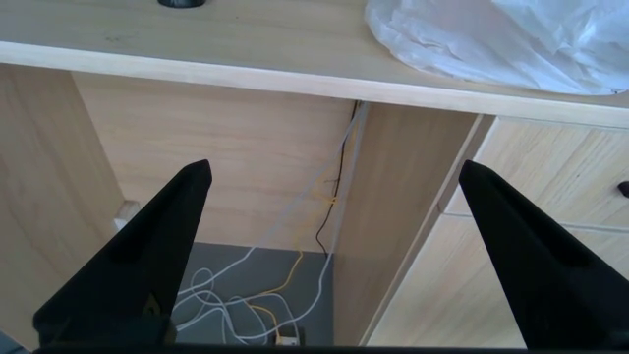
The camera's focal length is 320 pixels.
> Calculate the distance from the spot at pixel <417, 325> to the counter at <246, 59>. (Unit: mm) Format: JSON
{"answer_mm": 542}
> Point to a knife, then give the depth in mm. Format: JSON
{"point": null, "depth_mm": null}
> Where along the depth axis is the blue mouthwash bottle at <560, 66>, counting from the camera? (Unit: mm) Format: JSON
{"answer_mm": null}
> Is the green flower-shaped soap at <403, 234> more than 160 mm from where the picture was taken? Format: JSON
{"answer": null}
